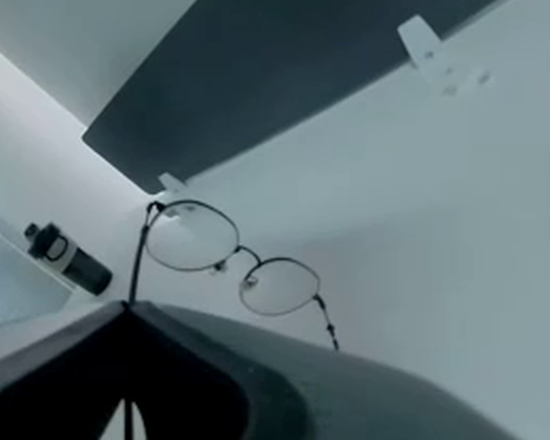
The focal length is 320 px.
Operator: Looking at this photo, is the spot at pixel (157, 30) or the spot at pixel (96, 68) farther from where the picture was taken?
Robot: the spot at pixel (96, 68)
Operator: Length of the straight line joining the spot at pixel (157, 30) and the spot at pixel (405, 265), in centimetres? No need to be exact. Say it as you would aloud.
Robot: sixty-four centimetres
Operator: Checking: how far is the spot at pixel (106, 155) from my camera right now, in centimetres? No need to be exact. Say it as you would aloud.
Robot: sixty-seven centimetres
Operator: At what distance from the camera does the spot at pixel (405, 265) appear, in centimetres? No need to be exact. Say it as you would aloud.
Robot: twenty-nine centimetres
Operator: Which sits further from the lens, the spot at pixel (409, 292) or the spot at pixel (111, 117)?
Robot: the spot at pixel (111, 117)
